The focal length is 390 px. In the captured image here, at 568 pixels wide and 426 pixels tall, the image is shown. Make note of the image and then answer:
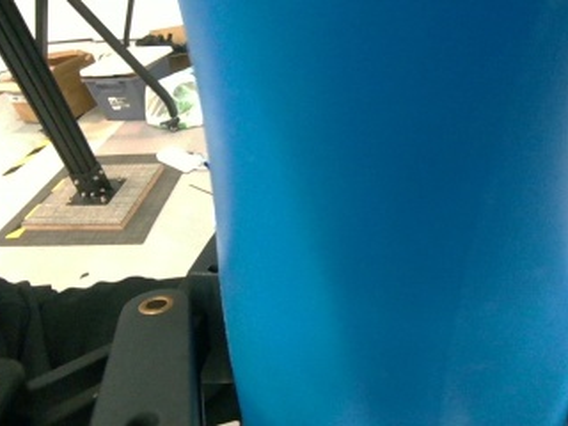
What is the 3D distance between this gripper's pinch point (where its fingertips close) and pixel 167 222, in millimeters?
1482

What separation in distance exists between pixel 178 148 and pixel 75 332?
1689 millimetres

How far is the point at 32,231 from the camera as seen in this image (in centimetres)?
157.5

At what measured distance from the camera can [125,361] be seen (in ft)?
0.208

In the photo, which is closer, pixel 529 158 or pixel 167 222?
pixel 529 158

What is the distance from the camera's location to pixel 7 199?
178.1 cm

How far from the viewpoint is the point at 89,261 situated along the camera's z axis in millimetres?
1400

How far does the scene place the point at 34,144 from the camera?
2.193 metres

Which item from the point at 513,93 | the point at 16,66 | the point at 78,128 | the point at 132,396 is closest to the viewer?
the point at 513,93

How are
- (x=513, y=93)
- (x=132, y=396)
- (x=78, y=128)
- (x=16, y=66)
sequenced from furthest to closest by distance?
(x=78, y=128)
(x=16, y=66)
(x=132, y=396)
(x=513, y=93)

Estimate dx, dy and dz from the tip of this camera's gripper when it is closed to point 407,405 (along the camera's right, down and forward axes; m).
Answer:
(-0.002, 0.021, -0.058)

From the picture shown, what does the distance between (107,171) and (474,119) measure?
1992 millimetres

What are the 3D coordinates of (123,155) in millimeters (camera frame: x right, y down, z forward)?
(-785, -285, 1982)

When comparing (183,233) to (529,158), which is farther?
(183,233)

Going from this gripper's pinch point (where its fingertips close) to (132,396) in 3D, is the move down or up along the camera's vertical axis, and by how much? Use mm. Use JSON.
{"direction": "down", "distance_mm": 20}

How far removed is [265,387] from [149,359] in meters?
0.019

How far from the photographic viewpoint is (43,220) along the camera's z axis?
158.6 cm

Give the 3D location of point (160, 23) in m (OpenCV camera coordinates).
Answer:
(-0.836, -1.296, 2.717)

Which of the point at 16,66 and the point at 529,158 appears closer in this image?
the point at 529,158

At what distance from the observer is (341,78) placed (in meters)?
0.037

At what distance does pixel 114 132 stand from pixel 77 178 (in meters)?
0.749

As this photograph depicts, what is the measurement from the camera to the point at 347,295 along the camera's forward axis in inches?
1.87

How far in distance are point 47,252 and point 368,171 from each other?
1.665 m

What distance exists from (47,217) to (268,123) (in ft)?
5.964

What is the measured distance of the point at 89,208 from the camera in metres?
1.610

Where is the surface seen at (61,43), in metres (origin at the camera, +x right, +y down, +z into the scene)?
(-1.467, -1.126, 2.692)

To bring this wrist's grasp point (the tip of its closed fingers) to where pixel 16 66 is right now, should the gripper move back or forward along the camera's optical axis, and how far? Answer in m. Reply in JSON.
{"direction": "forward", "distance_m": 1.107}
